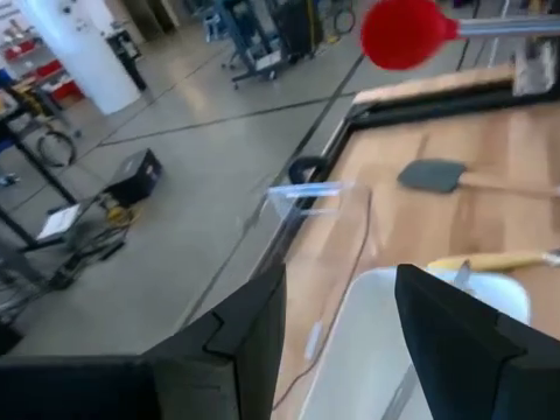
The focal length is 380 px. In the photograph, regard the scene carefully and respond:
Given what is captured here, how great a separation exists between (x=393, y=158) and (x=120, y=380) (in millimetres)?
600

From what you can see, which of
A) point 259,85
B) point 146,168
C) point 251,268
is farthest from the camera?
point 259,85

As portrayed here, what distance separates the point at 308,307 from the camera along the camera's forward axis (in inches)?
17.10

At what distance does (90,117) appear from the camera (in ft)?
18.476

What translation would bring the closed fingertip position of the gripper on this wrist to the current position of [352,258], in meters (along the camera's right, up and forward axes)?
(0.073, -0.040, 0.356)

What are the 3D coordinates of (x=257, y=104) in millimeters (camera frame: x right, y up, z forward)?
(-210, 1006, 3634)

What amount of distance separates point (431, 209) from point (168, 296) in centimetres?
175.5

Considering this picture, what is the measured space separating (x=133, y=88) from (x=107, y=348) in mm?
4339

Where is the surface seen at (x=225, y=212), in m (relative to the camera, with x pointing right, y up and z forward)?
(-0.333, -0.018, 2.392)

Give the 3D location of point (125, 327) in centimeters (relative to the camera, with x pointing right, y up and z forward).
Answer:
(-77.3, -59.0, 194.6)

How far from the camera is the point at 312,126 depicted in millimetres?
2800

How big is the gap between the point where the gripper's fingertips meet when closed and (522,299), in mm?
214

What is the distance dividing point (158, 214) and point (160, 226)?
0.188 meters

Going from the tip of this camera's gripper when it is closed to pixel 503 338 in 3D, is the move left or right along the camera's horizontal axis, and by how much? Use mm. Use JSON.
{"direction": "right", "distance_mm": 20}

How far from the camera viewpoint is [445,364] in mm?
74

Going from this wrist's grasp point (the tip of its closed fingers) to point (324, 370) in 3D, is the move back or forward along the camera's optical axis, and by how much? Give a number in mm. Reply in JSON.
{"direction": "forward", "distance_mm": 171}

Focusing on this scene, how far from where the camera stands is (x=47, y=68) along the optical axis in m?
5.086

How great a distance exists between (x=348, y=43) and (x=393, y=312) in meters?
4.117

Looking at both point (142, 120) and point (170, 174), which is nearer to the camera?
point (170, 174)

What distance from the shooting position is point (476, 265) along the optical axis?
0.369 m

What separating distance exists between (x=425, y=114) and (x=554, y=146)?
0.222 meters

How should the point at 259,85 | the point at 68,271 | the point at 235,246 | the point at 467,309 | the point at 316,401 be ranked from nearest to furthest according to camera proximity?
the point at 467,309 < the point at 316,401 < the point at 235,246 < the point at 68,271 < the point at 259,85

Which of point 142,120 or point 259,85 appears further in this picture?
point 142,120

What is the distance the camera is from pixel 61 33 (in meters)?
4.707

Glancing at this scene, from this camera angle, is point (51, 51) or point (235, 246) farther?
point (51, 51)

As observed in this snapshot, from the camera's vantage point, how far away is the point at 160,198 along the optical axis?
2938 millimetres

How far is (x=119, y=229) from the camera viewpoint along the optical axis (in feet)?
9.188
